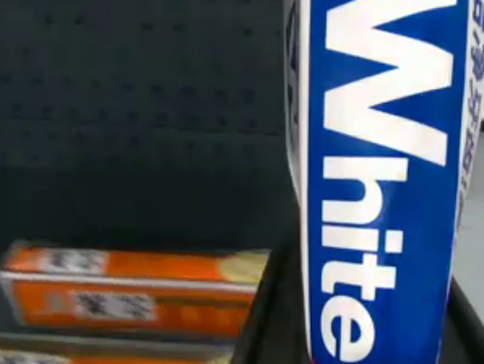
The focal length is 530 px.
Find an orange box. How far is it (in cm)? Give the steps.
Location: (99, 290)
Endpoints: (130, 328), (133, 252)
Span in pixels = sqrt((133 - 130)**2 + (328 - 252)**2) = 76 px
Actual span ~ 4.9 cm
Depth = focal length * actual span / span in pixels = 530 * 4.9 / 76 = 34.2 cm
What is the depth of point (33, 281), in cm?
30.8
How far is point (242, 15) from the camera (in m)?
0.36
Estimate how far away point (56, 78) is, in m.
0.40
